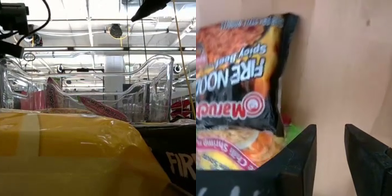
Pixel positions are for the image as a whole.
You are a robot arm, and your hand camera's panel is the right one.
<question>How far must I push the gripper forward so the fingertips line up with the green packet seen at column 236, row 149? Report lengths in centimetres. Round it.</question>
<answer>7 centimetres</answer>
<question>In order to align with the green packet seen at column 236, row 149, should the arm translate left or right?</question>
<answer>Left</answer>
